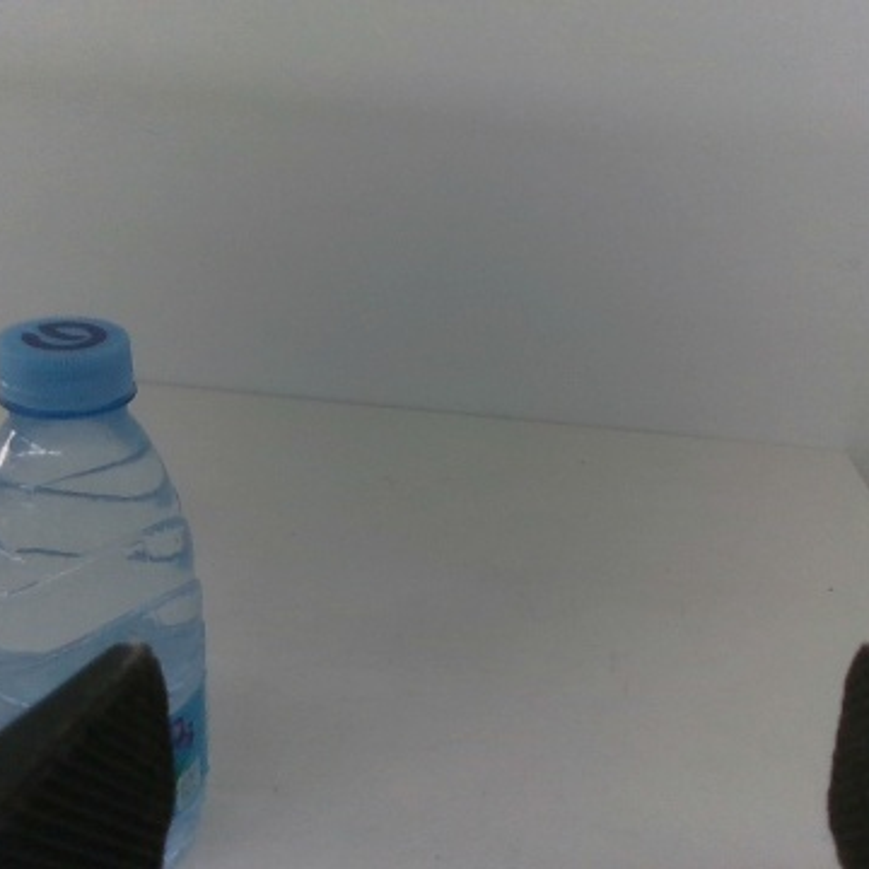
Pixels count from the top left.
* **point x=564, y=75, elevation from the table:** 8in
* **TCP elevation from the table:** 7in
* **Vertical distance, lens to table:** 10in
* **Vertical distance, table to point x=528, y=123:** 7in
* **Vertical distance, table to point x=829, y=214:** 6in
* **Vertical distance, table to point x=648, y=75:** 8in
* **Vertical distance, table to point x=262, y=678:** 0in
